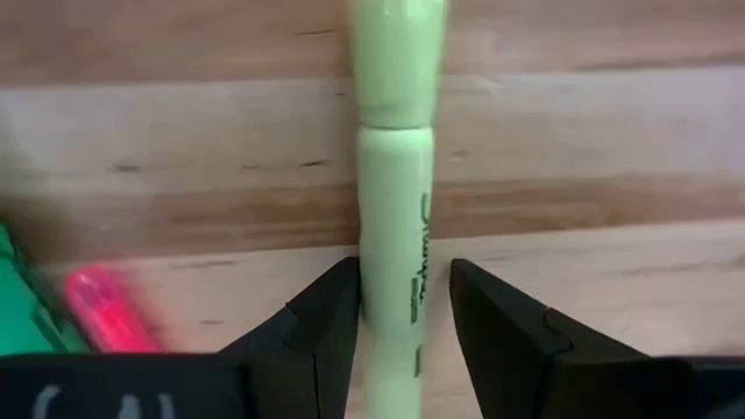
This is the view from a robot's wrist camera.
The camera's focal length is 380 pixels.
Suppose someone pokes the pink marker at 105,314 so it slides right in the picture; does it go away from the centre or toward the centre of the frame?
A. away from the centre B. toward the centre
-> B
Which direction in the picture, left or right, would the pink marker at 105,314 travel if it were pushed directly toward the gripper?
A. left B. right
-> B
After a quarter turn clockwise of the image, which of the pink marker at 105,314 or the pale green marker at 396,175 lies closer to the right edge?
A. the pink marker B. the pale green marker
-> B
